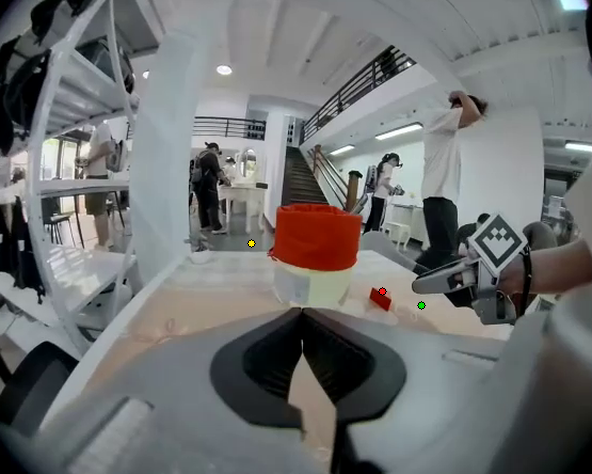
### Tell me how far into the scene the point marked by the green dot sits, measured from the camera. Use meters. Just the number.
0.31

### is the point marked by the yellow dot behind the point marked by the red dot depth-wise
yes

